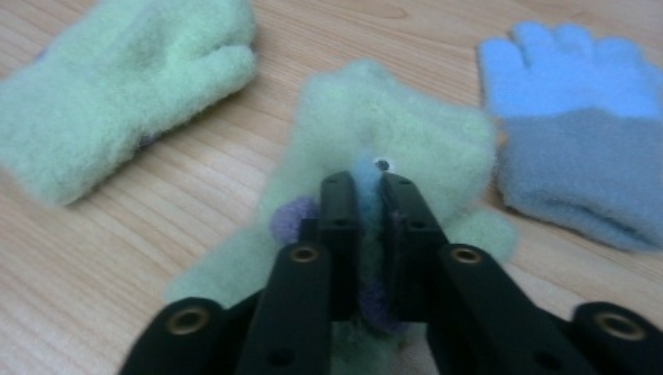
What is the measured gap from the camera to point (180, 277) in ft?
0.319

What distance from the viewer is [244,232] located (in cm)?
10.3

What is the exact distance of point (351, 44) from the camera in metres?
0.170

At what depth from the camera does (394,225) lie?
0.235 feet

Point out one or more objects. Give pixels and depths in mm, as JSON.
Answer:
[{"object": "free green glove", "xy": [125, 86], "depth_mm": 120}]

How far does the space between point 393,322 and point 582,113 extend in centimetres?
12.3

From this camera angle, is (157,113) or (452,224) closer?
(452,224)

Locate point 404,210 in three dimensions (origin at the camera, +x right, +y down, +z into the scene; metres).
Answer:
(0.016, 0.005, 0.073)

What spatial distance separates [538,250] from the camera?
0.390ft

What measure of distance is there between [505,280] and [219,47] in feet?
0.412

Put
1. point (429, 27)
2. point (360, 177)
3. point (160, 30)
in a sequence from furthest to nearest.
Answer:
point (429, 27) > point (160, 30) > point (360, 177)

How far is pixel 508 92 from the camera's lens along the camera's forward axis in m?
0.149

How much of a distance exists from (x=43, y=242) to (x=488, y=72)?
18.9cm

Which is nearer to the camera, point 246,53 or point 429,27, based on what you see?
point 246,53

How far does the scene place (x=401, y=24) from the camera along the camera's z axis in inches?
7.15

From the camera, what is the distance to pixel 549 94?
5.75 inches

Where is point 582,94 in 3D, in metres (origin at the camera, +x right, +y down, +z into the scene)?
(0.108, -0.040, 0.145)

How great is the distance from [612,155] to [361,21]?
129 millimetres
